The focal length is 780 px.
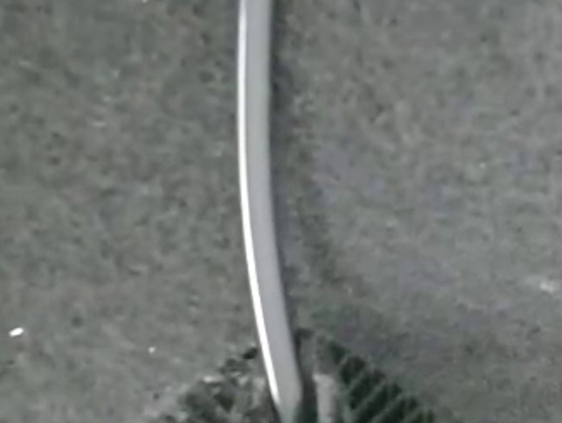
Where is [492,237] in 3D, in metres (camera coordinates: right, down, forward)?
(0.030, 0.004, 0.110)

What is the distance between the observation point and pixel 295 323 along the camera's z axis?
117 mm

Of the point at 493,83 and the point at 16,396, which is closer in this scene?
the point at 493,83

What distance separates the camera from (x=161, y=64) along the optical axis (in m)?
0.10

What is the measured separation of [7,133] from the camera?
0.11 metres

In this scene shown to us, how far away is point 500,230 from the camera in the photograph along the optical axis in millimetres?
109

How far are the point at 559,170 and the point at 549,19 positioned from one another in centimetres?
2.0

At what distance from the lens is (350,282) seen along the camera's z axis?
11.3 cm

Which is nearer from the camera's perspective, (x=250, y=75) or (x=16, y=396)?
(x=250, y=75)

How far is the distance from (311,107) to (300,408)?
1.74 inches

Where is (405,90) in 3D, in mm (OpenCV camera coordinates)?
(17, -16, 104)

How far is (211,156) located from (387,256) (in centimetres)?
2.8

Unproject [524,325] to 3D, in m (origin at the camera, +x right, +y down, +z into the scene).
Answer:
(0.037, 0.017, 0.114)

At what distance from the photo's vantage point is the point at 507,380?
0.12 metres

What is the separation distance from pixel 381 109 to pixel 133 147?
3.4 centimetres

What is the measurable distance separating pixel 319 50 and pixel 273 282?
0.03 metres

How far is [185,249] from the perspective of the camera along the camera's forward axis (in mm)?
113

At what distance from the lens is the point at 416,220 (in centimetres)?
11.0

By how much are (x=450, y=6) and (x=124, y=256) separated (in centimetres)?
5.6

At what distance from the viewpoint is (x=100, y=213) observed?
0.11 metres
